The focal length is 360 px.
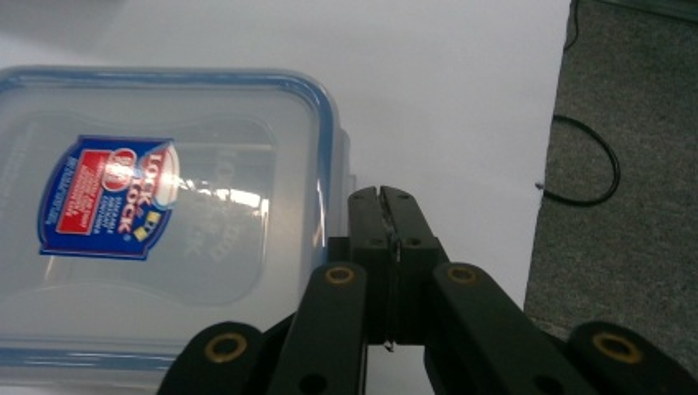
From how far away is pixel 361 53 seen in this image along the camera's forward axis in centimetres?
17.9

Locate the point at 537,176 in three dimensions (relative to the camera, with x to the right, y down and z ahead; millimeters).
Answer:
(89, -10, 166)

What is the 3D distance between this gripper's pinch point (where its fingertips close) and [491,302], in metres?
0.05

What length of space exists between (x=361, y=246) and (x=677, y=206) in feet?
3.98

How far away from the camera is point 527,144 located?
0.559 ft

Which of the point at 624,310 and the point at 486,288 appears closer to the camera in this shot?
the point at 486,288

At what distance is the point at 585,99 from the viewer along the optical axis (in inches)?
40.02

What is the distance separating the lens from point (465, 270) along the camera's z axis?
2.94 inches

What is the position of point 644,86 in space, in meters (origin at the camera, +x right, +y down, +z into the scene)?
(0.861, -0.325, 1.028)

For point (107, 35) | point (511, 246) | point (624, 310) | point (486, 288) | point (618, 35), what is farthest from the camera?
point (618, 35)

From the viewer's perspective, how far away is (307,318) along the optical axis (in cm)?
6.0

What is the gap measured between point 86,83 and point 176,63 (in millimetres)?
70

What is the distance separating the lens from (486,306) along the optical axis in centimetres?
6.3

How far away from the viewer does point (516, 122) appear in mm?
172

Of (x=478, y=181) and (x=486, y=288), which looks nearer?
(x=486, y=288)

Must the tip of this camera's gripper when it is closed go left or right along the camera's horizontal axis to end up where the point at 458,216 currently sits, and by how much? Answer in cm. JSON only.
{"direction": "right", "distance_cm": 3.9}

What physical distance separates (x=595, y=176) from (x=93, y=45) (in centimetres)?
111.0

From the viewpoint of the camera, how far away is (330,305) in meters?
0.06

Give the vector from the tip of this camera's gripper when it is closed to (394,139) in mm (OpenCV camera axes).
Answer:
(13, -36, 55)

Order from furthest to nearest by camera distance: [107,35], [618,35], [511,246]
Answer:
[618,35]
[107,35]
[511,246]

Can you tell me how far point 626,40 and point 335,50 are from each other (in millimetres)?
1293

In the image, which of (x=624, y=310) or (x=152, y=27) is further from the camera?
(x=624, y=310)

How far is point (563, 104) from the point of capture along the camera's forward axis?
1.01 m

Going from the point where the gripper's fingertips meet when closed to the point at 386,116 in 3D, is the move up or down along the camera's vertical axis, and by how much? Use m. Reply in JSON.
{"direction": "up", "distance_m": 0.048}

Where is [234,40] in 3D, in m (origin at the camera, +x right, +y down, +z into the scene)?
(-0.057, -0.080, 0.181)

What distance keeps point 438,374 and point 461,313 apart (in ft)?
0.06

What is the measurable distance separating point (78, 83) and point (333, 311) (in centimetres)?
11.5
